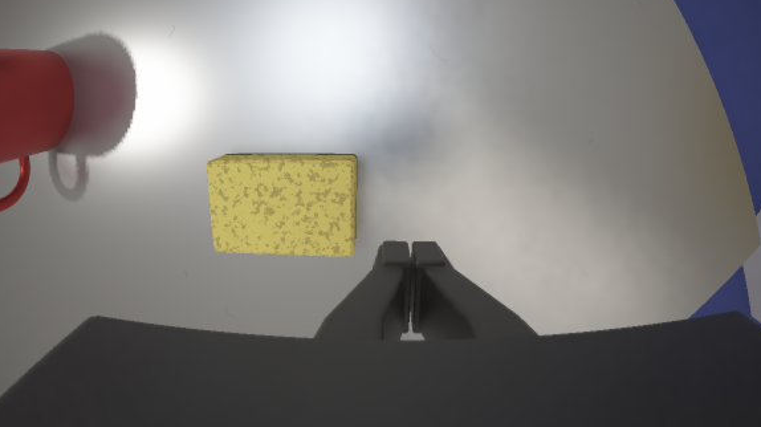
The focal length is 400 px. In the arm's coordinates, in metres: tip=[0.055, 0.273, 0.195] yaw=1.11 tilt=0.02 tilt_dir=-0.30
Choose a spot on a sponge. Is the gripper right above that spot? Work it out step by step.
Sponge: at (284, 203)
Spot straight below the gripper: (394, 187)
Error right in the picture ≈ -0.067 m
Error up in the picture ≈ -0.003 m
Picture right, in the arm's axes = (cos(yaw), sin(yaw)) = (cos(1.11), sin(1.11)) = (0.445, 0.896)
Picture up, in the arm's axes = (-sin(yaw), cos(yaw)) = (-0.896, 0.445)
Move = error right × picture right + error up × picture up = -0.067 × (0.445, 0.896) + (-0.003) × (-0.896, 0.445) = (-0.027, -0.061) m
Target = tip + move = (0.055, 0.273) + (-0.027, -0.061) = (0.028, 0.212) m
Distance to move = √((-0.027)² + (-0.061)²) = 0.067 m
Lined up (within 0.02 m)? 0.067 ≥ 0.02, so no
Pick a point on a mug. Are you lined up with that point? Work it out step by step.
Mug: at (7, 113)
Spot straight below the gripper: (394, 187)
Error right in the picture ≈ -0.251 m
Error up in the picture ≈ 0.067 m
Picture right, in the arm's axes = (cos(yaw), sin(yaw)) = (cos(1.11), sin(1.11)) = (0.445, 0.896)
Picture up, in the arm's axes = (-sin(yaw), cos(yaw)) = (-0.896, 0.445)
Move = error right × picture right + error up × picture up = -0.251 × (0.445, 0.896) + 0.067 × (-0.896, 0.445) = (-0.172, -0.195) m
Target = tip + move = (0.055, 0.273) + (-0.172, -0.195) = (-0.117, 0.078) m
Distance to move = √((-0.172)² + (-0.195)²) = 0.260 m
Lined up (within 0.02 m)? 0.260 ≥ 0.02, so no
